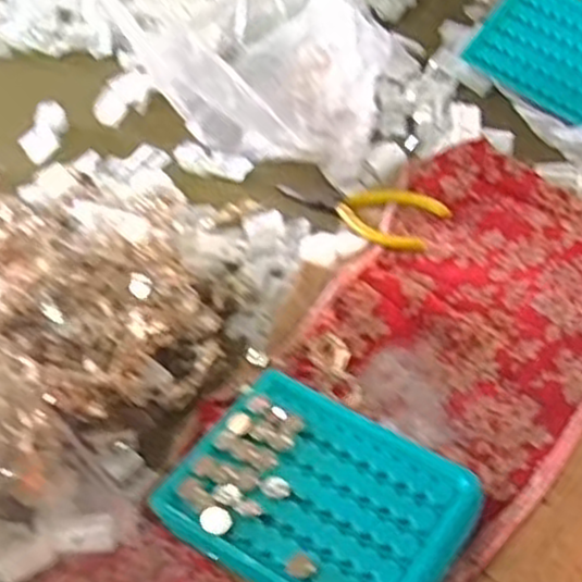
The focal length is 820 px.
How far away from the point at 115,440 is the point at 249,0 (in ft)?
1.227

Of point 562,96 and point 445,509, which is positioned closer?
point 445,509

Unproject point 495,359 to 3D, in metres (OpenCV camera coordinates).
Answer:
(0.121, 0.041, 0.474)

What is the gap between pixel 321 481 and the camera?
16.06 inches

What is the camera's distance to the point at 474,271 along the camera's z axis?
524 mm

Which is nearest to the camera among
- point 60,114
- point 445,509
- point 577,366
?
point 445,509

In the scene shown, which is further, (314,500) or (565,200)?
(565,200)

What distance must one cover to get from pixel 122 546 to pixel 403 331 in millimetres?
194

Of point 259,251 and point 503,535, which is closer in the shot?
point 503,535

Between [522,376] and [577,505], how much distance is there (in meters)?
0.084

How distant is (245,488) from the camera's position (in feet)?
1.333

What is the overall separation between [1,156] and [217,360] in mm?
273

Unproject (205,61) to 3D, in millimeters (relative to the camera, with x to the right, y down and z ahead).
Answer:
(-51, -145, 550)

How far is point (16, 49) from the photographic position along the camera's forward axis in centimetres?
76.8

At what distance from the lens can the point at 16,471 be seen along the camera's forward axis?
1.413ft

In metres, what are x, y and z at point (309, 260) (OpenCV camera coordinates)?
(0.014, -0.018, 0.523)

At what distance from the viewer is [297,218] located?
1.903 ft

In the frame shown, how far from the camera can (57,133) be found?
0.672 meters

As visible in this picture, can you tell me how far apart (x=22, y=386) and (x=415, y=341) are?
0.212m

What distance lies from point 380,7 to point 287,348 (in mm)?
394

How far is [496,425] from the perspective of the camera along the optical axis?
44.7 cm

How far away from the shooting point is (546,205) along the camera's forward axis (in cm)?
55.4

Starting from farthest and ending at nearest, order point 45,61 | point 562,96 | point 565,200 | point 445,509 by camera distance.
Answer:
1. point 45,61
2. point 562,96
3. point 565,200
4. point 445,509
